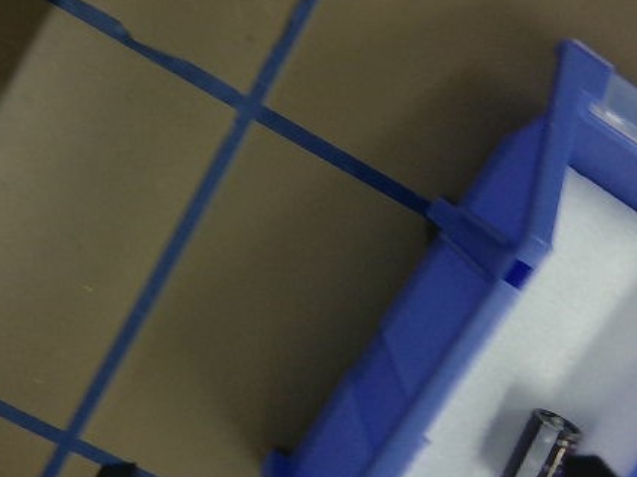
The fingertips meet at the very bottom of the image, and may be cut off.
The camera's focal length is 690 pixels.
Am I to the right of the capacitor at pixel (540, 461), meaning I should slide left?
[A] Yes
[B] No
[B]

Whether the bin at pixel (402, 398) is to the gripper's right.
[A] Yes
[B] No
[A]

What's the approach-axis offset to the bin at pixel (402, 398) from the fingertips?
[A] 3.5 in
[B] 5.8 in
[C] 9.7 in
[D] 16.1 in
[B]

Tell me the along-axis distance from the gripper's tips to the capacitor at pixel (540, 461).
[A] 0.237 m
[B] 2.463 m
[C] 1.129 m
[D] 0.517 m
[A]

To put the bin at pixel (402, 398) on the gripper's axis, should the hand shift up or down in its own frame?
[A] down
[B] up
[A]

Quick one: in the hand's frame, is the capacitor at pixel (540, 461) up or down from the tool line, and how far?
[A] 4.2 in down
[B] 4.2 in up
[A]

